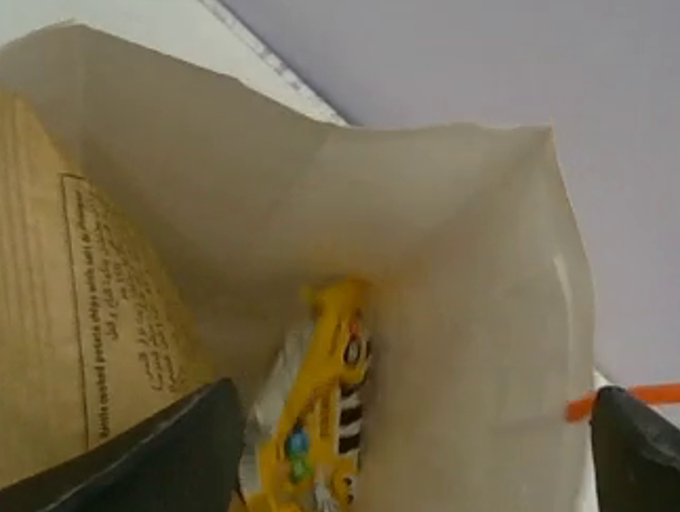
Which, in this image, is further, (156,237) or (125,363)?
(156,237)

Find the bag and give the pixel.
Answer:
(468, 279)

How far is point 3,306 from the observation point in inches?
6.55

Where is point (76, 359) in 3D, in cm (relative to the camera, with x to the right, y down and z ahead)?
(-5.3, 2.1, 17.4)

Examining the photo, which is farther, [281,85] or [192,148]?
[281,85]

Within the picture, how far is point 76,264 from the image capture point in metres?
0.176

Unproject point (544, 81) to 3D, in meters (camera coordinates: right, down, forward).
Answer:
(0.097, -0.083, 0.387)

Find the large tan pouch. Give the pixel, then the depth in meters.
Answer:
(38, 319), 0.170 meters

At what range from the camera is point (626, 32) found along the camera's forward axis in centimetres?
33.9

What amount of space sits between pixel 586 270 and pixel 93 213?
336mm

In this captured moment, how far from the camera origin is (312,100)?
0.506 meters

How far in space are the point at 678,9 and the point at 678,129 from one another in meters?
0.059

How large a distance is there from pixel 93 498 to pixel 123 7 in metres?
0.433

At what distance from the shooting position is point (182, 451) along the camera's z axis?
12.1cm

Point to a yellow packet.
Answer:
(312,422)

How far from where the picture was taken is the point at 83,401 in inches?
6.82

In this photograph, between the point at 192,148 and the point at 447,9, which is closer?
the point at 192,148

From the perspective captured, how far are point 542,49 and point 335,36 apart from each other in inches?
5.14

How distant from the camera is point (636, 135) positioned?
0.371 m

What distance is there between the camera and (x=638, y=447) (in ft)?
0.362
